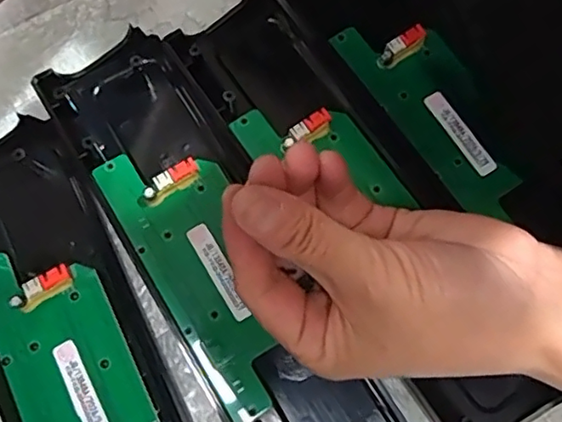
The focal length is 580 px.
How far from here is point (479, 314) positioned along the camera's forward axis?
0.605 ft

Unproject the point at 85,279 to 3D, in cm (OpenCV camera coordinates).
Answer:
(-9.0, 3.1, 26.4)

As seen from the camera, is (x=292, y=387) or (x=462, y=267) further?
(x=292, y=387)

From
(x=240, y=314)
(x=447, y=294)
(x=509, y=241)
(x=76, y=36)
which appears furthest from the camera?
(x=76, y=36)

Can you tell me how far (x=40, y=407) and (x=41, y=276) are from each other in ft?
0.19

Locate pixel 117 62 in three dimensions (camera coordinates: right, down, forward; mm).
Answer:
(-85, -78, 302)

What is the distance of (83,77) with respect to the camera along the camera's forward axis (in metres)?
0.30

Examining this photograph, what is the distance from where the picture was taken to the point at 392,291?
18.2 cm

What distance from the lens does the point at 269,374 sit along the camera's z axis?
264 mm

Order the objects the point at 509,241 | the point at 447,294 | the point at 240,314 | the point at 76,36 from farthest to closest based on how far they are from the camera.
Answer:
the point at 76,36, the point at 240,314, the point at 509,241, the point at 447,294

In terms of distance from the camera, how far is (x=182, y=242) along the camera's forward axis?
0.899ft

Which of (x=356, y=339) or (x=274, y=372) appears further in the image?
(x=274, y=372)

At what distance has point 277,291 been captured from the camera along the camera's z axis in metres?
0.20

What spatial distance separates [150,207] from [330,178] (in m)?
0.11

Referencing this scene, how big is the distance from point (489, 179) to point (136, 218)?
0.17 meters

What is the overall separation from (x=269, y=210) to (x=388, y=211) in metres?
0.07

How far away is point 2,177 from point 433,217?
20.9 cm

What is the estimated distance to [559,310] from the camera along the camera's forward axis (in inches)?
7.38

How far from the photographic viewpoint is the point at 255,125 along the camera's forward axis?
29.2 centimetres

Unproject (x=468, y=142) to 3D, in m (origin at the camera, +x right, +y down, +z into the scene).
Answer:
(0.094, -0.034, 0.292)

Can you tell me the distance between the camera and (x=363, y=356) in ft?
0.65

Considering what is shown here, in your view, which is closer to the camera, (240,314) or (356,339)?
(356,339)

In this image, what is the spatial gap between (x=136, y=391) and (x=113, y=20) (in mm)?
197
